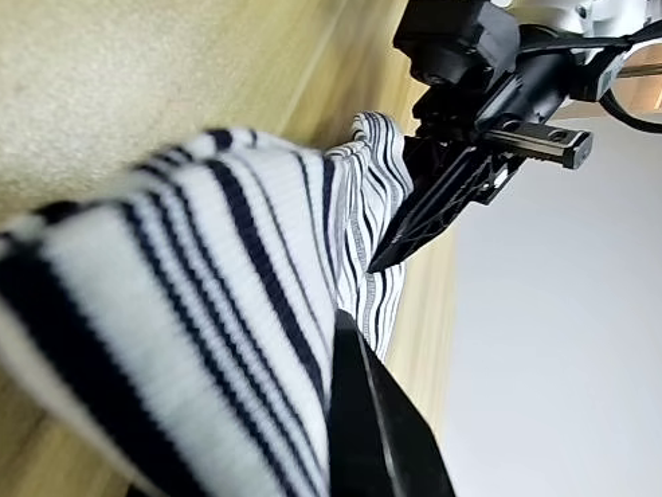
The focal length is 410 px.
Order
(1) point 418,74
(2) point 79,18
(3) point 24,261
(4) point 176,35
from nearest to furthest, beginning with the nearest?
(3) point 24,261, (2) point 79,18, (4) point 176,35, (1) point 418,74

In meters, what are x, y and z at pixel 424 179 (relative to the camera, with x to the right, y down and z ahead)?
(0.049, -0.036, 0.225)

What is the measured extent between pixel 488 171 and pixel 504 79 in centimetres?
4.4

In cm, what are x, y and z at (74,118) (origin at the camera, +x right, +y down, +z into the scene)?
(-5.0, -2.5, 7.8)

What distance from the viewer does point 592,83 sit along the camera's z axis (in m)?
0.246

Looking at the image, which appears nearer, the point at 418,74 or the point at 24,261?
the point at 24,261

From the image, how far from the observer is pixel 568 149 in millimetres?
205

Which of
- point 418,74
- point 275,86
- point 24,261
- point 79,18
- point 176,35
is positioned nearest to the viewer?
point 24,261

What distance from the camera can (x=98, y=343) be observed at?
0.188 feet

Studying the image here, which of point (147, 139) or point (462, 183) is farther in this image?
point (462, 183)

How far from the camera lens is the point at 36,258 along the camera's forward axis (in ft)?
0.186

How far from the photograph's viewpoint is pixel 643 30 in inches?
10.37

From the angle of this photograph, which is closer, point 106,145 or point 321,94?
point 106,145

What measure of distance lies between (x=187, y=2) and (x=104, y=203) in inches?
2.58

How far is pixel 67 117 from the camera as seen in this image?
7.6 centimetres

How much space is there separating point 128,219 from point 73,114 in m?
0.030

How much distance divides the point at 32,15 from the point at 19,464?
7.9cm

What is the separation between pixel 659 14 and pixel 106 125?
1.070 ft

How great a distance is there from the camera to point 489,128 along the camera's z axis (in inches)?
8.75

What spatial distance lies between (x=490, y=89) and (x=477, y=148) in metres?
0.028

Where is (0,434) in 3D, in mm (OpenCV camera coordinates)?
(-57, 32, 63)

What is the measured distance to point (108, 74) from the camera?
85 millimetres

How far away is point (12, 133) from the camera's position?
2.64 inches
